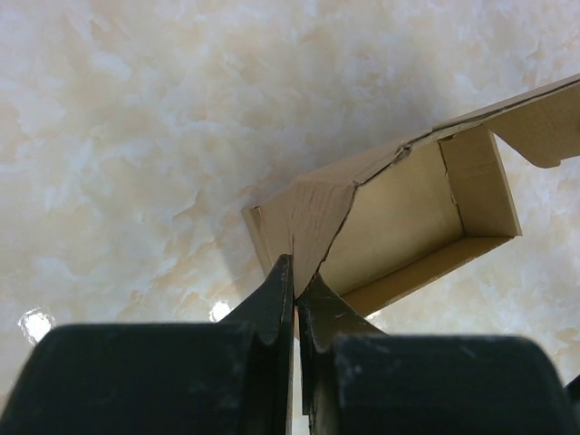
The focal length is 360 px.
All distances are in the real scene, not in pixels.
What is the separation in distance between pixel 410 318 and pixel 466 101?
0.197 m

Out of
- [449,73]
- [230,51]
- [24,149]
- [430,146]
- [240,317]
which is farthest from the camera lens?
[449,73]

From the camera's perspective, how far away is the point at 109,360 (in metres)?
0.032

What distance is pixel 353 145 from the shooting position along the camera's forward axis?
0.281 meters

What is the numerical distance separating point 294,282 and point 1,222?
0.207 metres

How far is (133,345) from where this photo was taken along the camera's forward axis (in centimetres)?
3.3

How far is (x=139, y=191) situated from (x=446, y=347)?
23.7cm

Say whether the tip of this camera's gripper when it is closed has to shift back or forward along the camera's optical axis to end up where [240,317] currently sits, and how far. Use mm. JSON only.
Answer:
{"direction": "back", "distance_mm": 67}

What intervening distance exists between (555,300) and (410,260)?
0.574ft

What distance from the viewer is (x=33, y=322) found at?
0.714ft

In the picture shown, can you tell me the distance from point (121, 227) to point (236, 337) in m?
0.226

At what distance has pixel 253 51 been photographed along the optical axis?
25.9cm

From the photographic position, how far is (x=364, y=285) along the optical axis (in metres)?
0.275

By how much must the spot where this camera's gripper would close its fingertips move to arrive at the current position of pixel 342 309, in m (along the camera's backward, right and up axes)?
(0.060, 0.011, -0.004)

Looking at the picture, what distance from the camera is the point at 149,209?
0.780ft

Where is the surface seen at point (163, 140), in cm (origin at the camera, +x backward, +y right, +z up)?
(-24.1, -9.0, 5.3)

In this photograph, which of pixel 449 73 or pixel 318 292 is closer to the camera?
pixel 318 292

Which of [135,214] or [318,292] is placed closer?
[318,292]

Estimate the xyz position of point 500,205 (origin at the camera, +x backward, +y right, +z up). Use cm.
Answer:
(-26.2, 15.4, 1.0)

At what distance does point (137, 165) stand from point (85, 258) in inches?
2.71

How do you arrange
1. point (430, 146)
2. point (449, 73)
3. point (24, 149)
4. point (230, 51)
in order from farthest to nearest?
point (449, 73)
point (430, 146)
point (230, 51)
point (24, 149)

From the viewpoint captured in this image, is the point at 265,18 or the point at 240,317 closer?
the point at 240,317

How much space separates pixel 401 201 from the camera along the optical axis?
28.0 centimetres

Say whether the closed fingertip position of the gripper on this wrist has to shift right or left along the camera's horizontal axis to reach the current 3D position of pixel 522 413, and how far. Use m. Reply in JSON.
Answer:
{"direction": "right", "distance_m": 0.018}

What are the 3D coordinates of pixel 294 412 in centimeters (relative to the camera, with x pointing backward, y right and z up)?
(-10.9, 0.0, -6.0)

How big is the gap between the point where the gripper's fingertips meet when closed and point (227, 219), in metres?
0.115

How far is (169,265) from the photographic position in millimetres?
241
